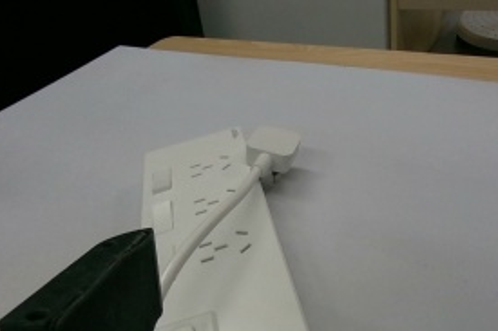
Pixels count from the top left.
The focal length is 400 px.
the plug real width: 33 mm
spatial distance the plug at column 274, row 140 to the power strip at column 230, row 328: 148 mm
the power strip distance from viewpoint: 194 mm
